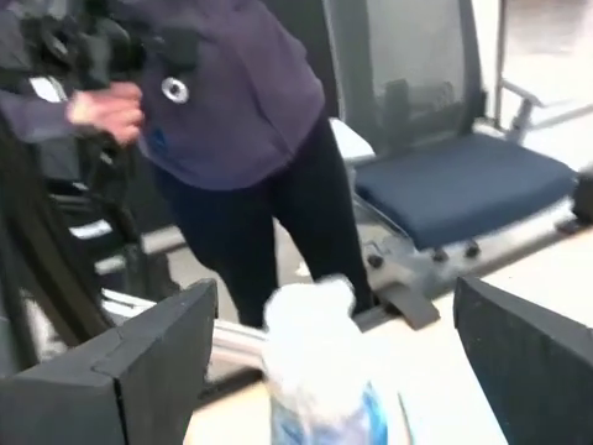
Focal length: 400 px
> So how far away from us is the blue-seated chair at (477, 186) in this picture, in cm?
98.3
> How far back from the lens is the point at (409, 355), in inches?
11.0
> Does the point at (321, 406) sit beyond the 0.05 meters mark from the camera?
Yes.
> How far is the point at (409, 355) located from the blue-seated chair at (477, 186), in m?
0.815
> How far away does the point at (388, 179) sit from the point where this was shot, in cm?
110.2
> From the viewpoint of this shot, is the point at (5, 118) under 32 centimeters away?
Yes.
